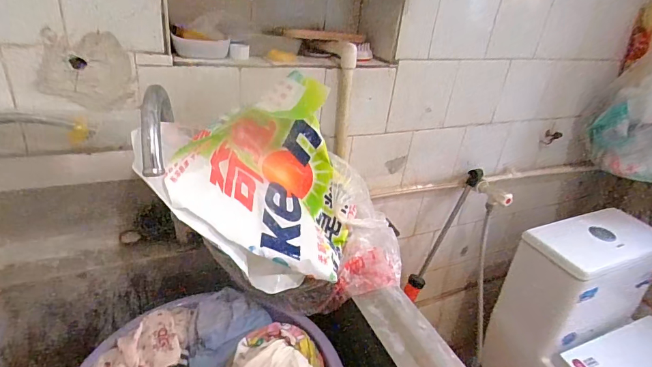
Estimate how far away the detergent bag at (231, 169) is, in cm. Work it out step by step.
Edge pixels: (293, 70), (293, 288)
True size: about 30.1 cm
Size in pixels = 288 - 70 = 218 px
Focal length: about 380 px
Depth = focal length * true size / size in pixels = 380 * 30.1 / 218 = 52.5 cm
